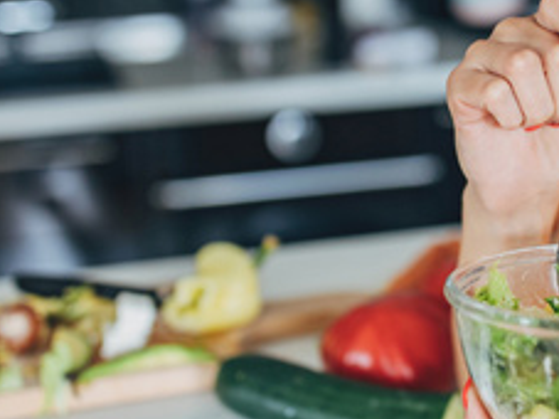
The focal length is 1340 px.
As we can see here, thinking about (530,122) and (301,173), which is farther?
(301,173)

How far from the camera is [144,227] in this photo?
281cm

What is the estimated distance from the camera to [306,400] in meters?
1.25

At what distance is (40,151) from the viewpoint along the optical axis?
2.73 metres

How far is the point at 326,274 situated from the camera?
66.6 inches

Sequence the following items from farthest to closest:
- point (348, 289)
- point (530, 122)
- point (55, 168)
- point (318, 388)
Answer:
point (55, 168) > point (348, 289) > point (318, 388) > point (530, 122)

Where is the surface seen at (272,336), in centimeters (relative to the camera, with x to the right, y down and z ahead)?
(-1, 14, 149)

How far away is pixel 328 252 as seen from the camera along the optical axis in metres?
1.79

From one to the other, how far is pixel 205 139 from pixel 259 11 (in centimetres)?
45

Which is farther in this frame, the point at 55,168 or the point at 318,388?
the point at 55,168

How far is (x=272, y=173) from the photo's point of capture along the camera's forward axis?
9.22ft

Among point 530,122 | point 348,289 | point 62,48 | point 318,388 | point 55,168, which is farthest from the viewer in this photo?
point 62,48

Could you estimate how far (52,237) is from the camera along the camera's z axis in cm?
278

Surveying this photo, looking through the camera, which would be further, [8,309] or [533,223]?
[8,309]

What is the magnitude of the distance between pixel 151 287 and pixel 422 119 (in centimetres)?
138

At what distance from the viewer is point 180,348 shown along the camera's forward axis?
1.37 m

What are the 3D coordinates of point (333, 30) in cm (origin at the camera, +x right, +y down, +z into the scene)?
(12, -40, 302)

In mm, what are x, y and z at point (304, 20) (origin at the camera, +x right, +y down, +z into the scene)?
(59, -447, 3191)

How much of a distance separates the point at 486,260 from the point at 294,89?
5.96ft

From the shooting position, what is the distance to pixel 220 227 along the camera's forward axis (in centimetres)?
284

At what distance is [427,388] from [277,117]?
60.5 inches

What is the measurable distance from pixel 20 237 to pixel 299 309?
1.36 m

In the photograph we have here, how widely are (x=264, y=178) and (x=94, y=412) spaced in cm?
147
